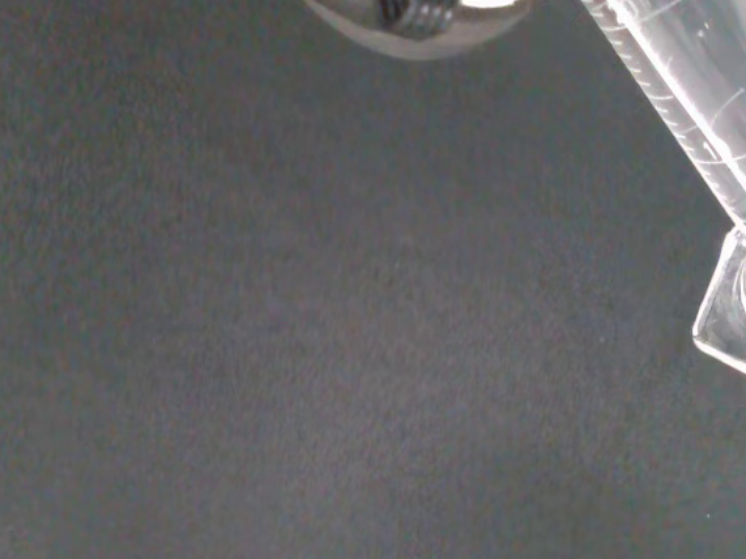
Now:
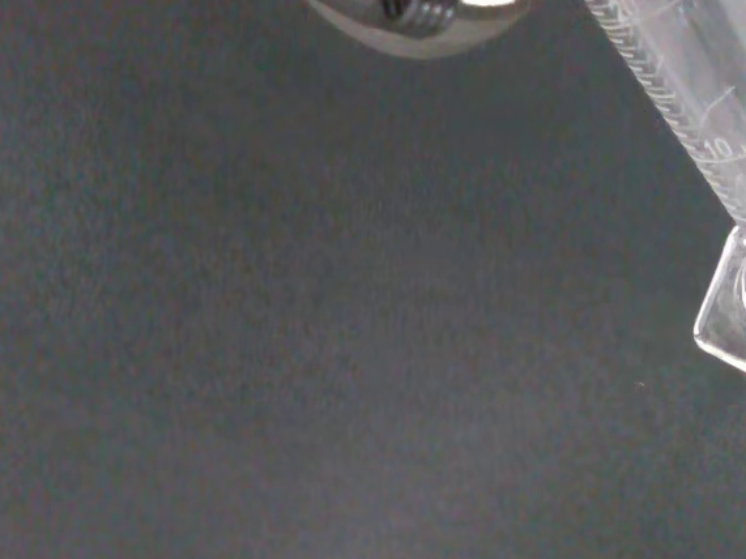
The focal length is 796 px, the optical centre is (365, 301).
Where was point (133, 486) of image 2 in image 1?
[86, 444]
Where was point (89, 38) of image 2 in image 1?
out of view
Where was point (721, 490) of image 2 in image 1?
[665, 441]
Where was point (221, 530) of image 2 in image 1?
[179, 486]
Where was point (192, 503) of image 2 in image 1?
[149, 460]
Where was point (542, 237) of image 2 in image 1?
[518, 196]
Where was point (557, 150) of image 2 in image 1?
[538, 109]
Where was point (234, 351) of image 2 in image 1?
[197, 307]
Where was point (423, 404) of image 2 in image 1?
[390, 361]
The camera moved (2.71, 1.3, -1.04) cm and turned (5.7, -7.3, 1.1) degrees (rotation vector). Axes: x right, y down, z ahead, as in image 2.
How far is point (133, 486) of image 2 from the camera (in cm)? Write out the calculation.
Same point in image 1: (86, 444)
Lens distortion: small
Without the rotation = (86, 444) rotated by (-5.7, 7.3, -1.1) degrees = (194, 525)
Disparity in x = 194 - 133 = 61 px
Pixels from centre = 194 - 365 = -171 px
Depth = (focal length × move right - pixels from centre × move ahead) / disparity = (796 × 2.71 - (-171) × (-1.04)) / 61 = (2157.16 - 177.84) / 61 = 1979.32 / 61 = 32.4 cm
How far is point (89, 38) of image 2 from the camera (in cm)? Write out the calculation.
Same point in image 1: out of view, so can't triangulate
Depth by eye ≈ 27.5 cm
